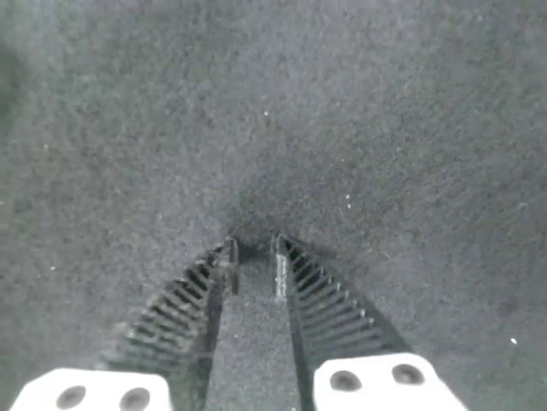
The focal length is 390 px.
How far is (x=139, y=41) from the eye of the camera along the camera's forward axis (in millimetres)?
103

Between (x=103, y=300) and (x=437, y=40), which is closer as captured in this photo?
(x=437, y=40)

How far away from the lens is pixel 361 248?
12.2 cm

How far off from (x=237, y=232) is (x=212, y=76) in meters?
0.046

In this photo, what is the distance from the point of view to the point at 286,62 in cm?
10.5

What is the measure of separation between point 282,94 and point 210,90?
2.0 centimetres

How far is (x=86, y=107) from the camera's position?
10.8 cm

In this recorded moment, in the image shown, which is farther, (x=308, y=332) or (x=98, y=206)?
(x=98, y=206)

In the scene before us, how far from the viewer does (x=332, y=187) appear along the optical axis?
11.6 centimetres

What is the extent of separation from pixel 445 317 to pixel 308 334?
0.218 feet

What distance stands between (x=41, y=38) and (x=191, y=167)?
0.167ft

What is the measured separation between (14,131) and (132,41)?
0.043m

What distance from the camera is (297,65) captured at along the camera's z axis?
10.5cm

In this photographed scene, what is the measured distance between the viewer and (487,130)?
0.110m

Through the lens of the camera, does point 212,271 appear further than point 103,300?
No

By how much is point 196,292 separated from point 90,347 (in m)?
0.060

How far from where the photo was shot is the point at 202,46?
0.103m

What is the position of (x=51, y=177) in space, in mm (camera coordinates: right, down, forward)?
(-63, -6, 113)

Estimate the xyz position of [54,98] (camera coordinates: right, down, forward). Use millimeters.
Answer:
(-59, -28, 107)

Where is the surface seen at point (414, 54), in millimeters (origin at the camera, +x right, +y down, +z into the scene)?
(39, -39, 104)

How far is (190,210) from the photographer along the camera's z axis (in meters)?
0.117
